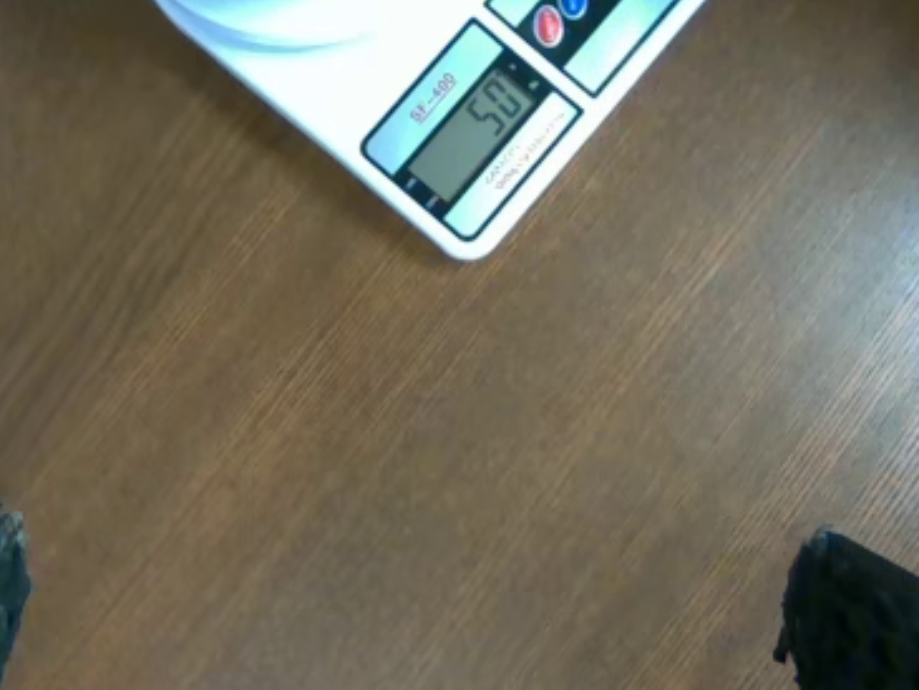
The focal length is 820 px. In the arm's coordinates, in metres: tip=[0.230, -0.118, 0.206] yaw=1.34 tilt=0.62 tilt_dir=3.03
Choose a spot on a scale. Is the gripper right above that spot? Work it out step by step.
Scale: at (449, 64)
Where the gripper would land: (465, 463)
Offset right in the image ≈ -0.004 m
Offset up in the image ≈ 0.149 m
Image right, in the arm's axes = (cos(yaw), sin(yaw)) = (cos(1.34), sin(1.34)) = (0.229, 0.973)
Image up, in the arm's axes = (-sin(yaw), cos(yaw)) = (-0.973, 0.229)
Move = offset right * image right + offset up * image up = -0.004 * (0.229, 0.973) + 0.149 * (-0.973, 0.229) = (-0.146, 0.030) m
New position = tip + move = (0.230, -0.118) + (-0.146, 0.030) = (0.084, -0.088) m
Distance to move = sqrt((-0.146)^2 + 0.030^2) = 0.149 m
Lined up (within 0.02 m)? 0.149 >= 0.02, so no
